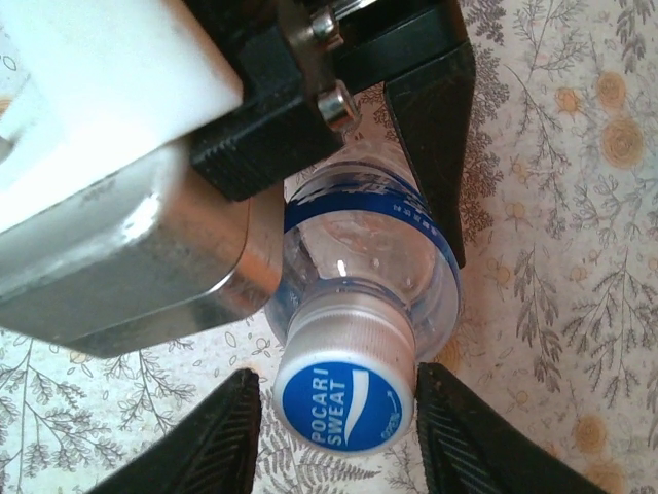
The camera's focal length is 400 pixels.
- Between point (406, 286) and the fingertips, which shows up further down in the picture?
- the fingertips
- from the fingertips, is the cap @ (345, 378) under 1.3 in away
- yes
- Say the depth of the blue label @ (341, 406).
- 3.3 in
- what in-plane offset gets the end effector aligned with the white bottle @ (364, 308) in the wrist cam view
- right by 0.2 in / up by 0.7 in
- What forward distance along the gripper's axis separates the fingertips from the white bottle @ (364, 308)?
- 0.2 in
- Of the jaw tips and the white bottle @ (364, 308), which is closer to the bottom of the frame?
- the jaw tips
